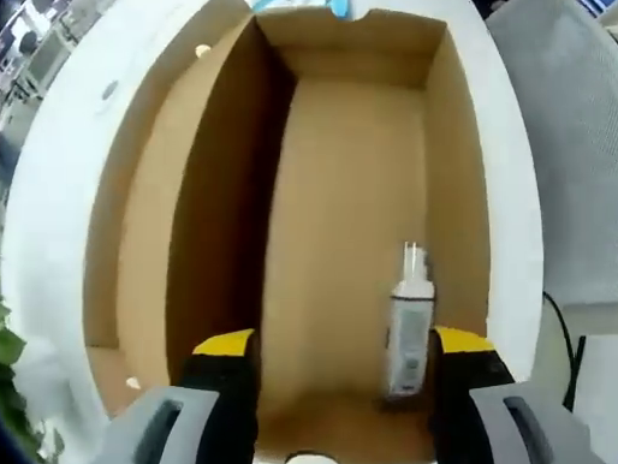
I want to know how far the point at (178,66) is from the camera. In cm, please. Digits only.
20.3

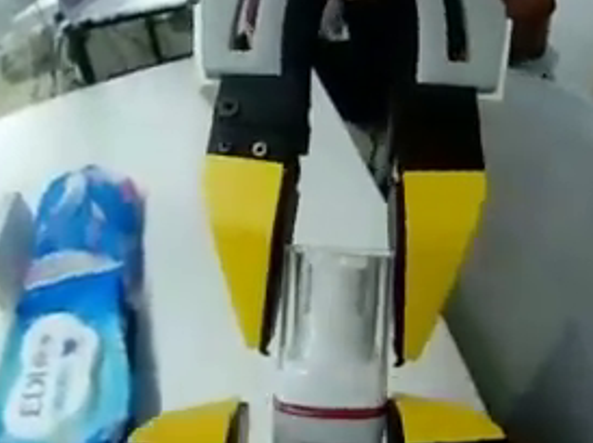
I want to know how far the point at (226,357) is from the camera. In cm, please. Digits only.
31.5

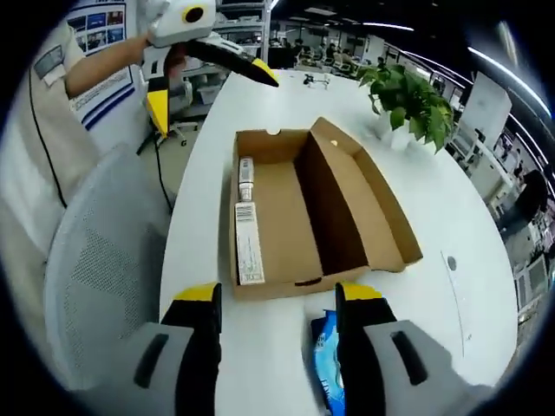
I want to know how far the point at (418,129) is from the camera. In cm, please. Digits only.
38.8

